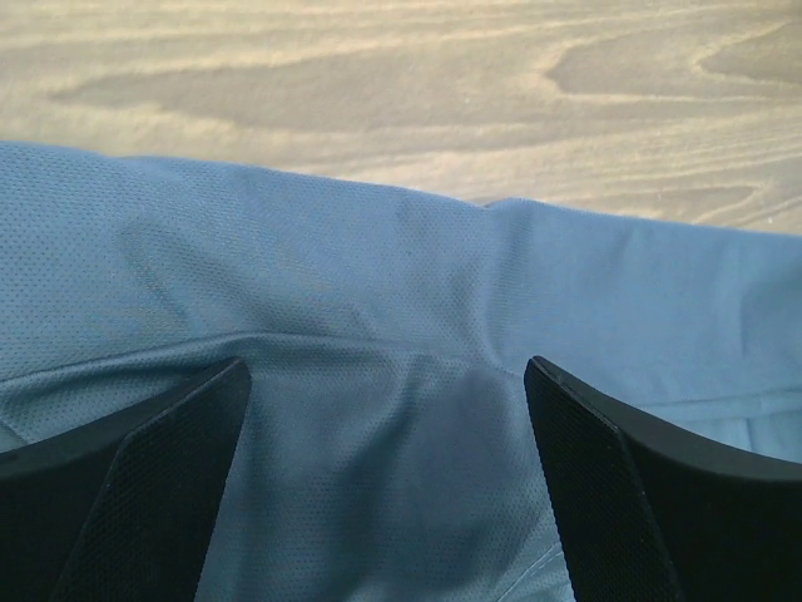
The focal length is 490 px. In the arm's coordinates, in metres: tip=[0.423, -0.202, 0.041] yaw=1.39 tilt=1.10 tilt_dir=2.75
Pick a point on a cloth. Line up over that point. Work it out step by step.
Cloth: pixel (385, 312)
Going straight down, the gripper lands at: (360, 372)
Error right in the image ≈ 0.009 m
Error up in the image ≈ 0.022 m
Image right, in the arm's axes = (cos(yaw), sin(yaw)) = (cos(1.39), sin(1.39)) = (0.180, 0.984)
Image up, in the arm's axes = (-sin(yaw), cos(yaw)) = (-0.984, 0.180)
Move = error right × image right + error up × image up = 0.009 × (0.180, 0.984) + 0.022 × (-0.984, 0.180) = (-0.020, 0.013) m
New position = tip + move = (0.423, -0.202) + (-0.020, 0.013) = (0.403, -0.189) m
Length of the move = √((-0.020)² + 0.013²) = 0.024 m
Lined up already (within 0.02 m)? 0.024 ≥ 0.02, so no
